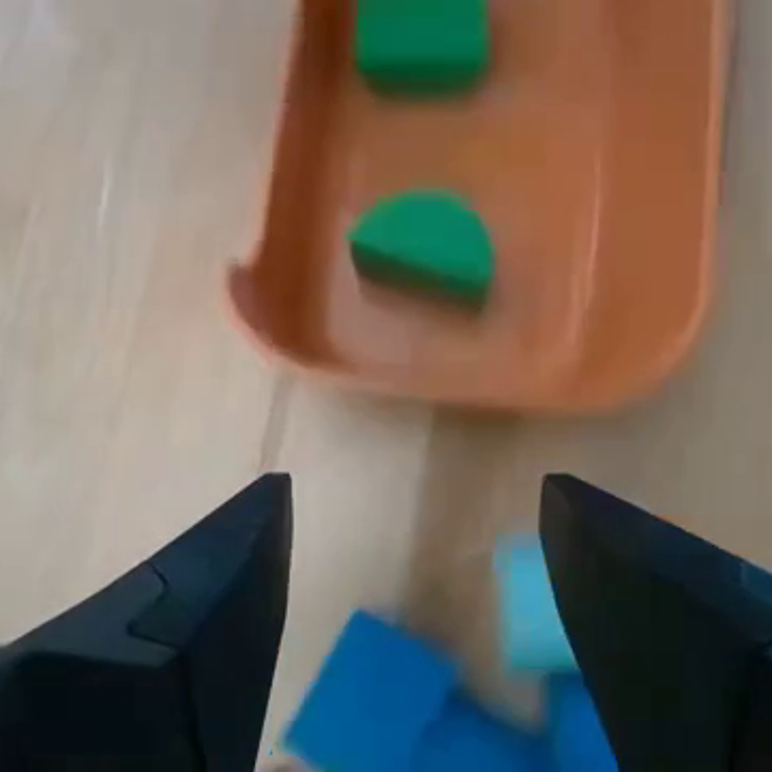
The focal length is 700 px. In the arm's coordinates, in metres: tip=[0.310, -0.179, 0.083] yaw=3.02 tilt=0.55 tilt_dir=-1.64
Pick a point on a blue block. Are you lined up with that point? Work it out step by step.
Blue block: pixel (535, 644)
Where the gripper would land: (393, 524)
Offset right in the picture: about 0.035 m
Offset up in the picture: about -0.030 m
Picture right, in the arm's axes = (cos(yaw), sin(yaw)) = (cos(3.02), sin(3.02)) = (-0.993, 0.121)
Picture up, in the arm's axes = (-sin(yaw), cos(yaw)) = (-0.121, -0.993)
Move = offset right * picture right + offset up * picture up = 0.035 * (-0.993, 0.121) + (-0.030) * (-0.121, -0.993) = (-0.031, 0.034) m
New position = tip + move = (0.310, -0.179) + (-0.031, 0.034) = (0.279, -0.145) m
Distance to move = sqrt((-0.031)^2 + 0.034^2) = 0.046 m
Lined up (within 0.02 m)? 0.046 >= 0.02, so no
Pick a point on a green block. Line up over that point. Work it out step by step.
Green block: pixel (419, 35)
Where the gripper would land: (393, 524)
Offset right in the picture: about 0.009 m
Offset up in the picture: about 0.141 m
Picture right, in the arm's axes = (cos(yaw), sin(yaw)) = (cos(3.02), sin(3.02)) = (-0.993, 0.121)
Picture up, in the arm's axes = (-sin(yaw), cos(yaw)) = (-0.121, -0.993)
Move = offset right * picture right + offset up * picture up = 0.009 * (-0.993, 0.121) + 0.141 * (-0.121, -0.993) = (-0.026, -0.139) m
New position = tip + move = (0.310, -0.179) + (-0.026, -0.139) = (0.284, -0.318) m
Distance to move = sqrt((-0.026)^2 + (-0.139)^2) = 0.141 m
Already lined up (within 0.02 m)? 0.141 >= 0.02, so no
